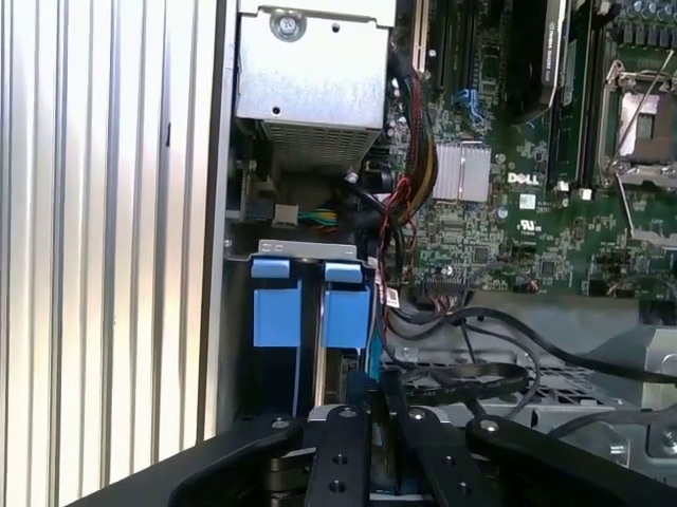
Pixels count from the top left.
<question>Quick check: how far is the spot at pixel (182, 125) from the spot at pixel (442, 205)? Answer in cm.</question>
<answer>21.6 cm</answer>
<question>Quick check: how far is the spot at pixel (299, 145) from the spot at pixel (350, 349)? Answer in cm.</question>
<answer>10.8 cm</answer>
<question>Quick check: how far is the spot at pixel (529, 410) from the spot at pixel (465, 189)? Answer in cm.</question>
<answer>16.3 cm</answer>
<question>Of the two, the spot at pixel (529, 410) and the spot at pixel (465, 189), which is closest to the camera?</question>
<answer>the spot at pixel (529, 410)</answer>
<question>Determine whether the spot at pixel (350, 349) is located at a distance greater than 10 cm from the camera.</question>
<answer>yes</answer>
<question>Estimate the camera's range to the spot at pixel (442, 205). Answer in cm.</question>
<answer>32.9 cm</answer>
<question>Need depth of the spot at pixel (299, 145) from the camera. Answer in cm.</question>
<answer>22.0 cm</answer>
